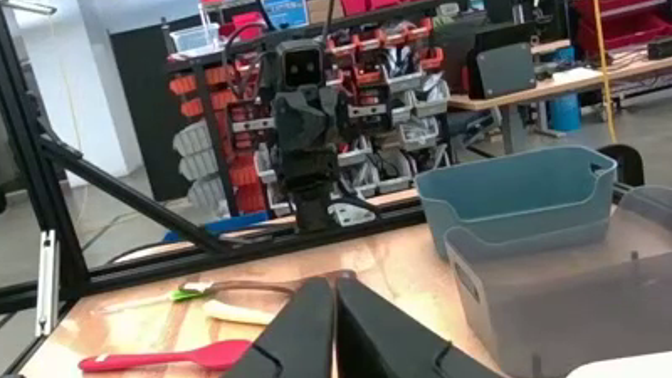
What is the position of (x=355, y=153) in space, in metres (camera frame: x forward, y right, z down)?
(2.426, 0.077, -0.154)

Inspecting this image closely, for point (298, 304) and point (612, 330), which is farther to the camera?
point (612, 330)

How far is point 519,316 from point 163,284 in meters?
0.51

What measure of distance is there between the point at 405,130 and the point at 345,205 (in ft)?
5.27

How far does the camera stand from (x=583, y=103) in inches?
186.64

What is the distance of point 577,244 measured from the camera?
1.913 ft

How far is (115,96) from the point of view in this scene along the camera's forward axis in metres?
4.87

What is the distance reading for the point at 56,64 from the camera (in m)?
4.78

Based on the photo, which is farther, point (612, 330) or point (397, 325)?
point (612, 330)

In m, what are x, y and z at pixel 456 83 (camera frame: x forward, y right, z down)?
(2.439, 0.510, -0.456)

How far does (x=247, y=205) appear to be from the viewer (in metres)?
2.75

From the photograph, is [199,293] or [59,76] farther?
[59,76]

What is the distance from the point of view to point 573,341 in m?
0.39

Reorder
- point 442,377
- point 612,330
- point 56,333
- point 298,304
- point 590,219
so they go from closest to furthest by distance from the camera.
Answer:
1. point 442,377
2. point 298,304
3. point 612,330
4. point 590,219
5. point 56,333

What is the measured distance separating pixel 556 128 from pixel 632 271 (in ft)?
14.30

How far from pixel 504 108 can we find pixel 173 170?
115.77 inches

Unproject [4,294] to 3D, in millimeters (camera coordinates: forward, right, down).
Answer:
(760, -498, 159)

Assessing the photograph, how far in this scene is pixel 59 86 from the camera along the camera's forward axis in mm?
4808

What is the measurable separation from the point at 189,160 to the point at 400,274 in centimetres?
235.8

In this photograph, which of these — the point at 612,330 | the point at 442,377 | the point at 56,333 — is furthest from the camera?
the point at 56,333

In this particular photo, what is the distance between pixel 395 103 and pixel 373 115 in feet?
5.78

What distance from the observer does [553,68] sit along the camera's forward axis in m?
2.54

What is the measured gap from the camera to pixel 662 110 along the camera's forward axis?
4.74 meters
